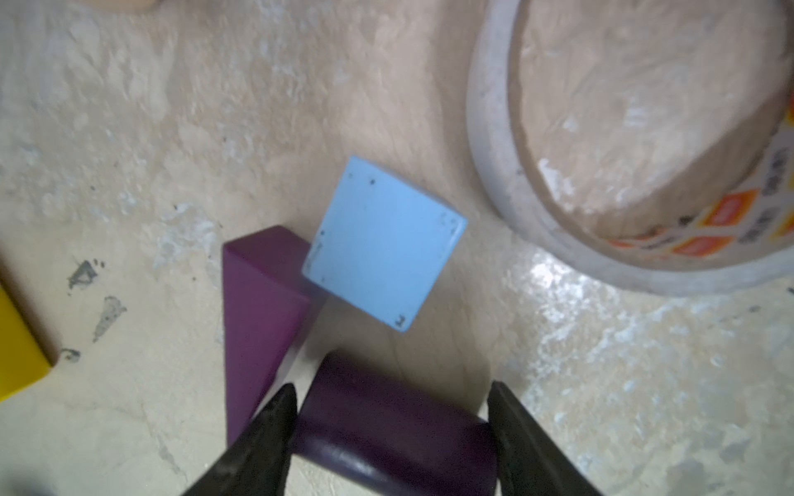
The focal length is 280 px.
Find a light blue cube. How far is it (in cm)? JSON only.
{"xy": [383, 240], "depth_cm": 6.6}
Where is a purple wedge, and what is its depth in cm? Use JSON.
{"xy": [257, 309], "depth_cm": 7.1}
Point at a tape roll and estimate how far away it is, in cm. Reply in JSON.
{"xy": [644, 150], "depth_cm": 7.9}
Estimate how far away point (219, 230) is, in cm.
10.3
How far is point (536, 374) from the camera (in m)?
0.100
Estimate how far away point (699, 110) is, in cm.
7.5
